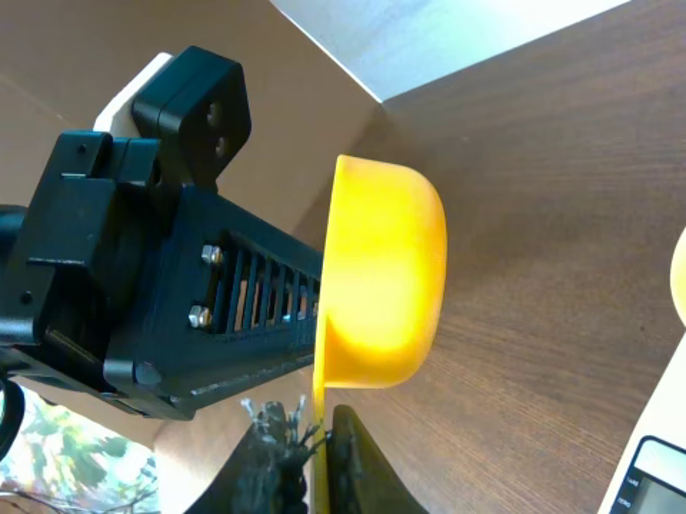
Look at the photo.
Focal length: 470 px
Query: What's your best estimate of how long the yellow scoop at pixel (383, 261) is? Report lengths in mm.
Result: 56 millimetres
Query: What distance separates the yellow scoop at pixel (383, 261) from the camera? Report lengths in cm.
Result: 10.5 centimetres
